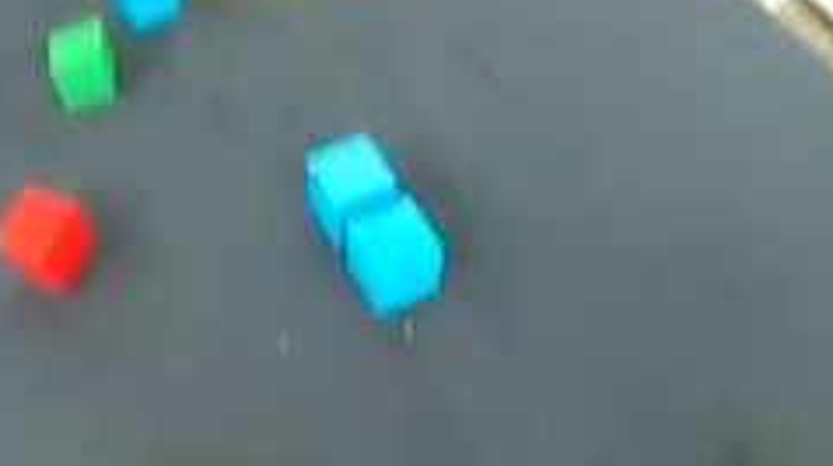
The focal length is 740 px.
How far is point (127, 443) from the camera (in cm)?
27.1
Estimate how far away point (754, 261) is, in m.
0.349
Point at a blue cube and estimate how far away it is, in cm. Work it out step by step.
Position in the image: (393, 247)
Opposite edges: (372, 210), (419, 304)
Apparent size = sqrt((419 - 372)^2 + (304 - 210)^2) = 105 px
Physical size ≈ 4.4 cm
Distance = focal length * physical size / apparent size = 740 * 4.4 / 105 = 31.0 cm
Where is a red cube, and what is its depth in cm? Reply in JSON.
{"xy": [43, 240], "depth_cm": 27.7}
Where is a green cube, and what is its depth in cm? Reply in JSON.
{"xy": [82, 57], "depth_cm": 33.0}
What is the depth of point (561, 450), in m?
0.292
